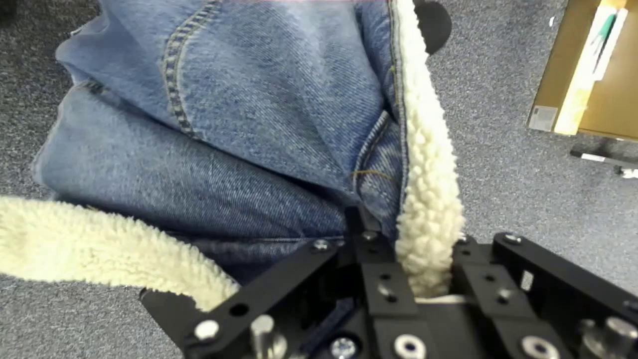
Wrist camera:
- Please determine how far apart the point at (466, 119) and the point at (49, 112) are. Use metres. A rough figure will do. Tell me briefly.
- ~1.6 m
- Compare the point at (582, 187) with the point at (466, 119): which one is closer to the camera? Tell me briefly.
- It looks like the point at (466, 119) is nearer.
- Need depth of the point at (560, 167) from the camera. Use metres. A rough figure will do. Tell me briefly.
- I'd say 1.9 m.
- Tell me: the point at (39, 302) or the point at (556, 97), which is nearer the camera? Tell me briefly.
- The point at (39, 302), by the look of it.
- How far back from the lens is the point at (23, 315) (metres)? A rough figure will do. Tell me briefly.
- That's 1.2 m.
